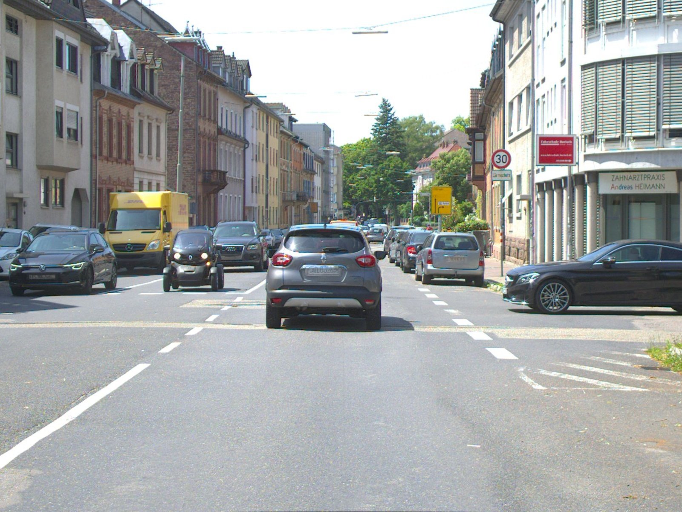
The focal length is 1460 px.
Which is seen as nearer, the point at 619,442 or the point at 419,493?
the point at 419,493

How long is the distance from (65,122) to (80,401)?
4669 centimetres

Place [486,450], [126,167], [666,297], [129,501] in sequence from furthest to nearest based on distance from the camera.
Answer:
[126,167]
[666,297]
[486,450]
[129,501]

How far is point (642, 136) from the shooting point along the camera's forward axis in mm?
34027

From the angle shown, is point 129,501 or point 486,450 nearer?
point 129,501

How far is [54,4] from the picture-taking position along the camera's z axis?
55489 mm

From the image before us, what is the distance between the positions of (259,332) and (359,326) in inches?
84.5

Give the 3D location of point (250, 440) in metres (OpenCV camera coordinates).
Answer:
(-0.63, 1.28, 10.17)

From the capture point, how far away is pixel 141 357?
645 inches

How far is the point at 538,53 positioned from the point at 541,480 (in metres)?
44.3

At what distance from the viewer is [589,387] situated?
13.9m

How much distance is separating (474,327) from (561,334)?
4.91ft

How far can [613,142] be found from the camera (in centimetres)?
3498

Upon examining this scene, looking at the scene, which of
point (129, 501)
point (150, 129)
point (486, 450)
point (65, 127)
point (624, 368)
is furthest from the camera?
point (150, 129)

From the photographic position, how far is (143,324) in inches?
843

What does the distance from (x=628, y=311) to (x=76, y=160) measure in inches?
1441

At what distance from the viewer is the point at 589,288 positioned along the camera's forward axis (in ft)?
88.1

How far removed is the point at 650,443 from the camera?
1034 cm

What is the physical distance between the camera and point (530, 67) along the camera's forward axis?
55464 mm

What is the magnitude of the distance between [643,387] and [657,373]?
156cm

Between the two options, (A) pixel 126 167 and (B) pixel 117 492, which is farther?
(A) pixel 126 167

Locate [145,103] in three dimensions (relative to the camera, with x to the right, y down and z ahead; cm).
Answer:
(-1010, -782, 7536)

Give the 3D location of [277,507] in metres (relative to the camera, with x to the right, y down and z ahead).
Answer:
(-0.34, 1.35, 7.89)
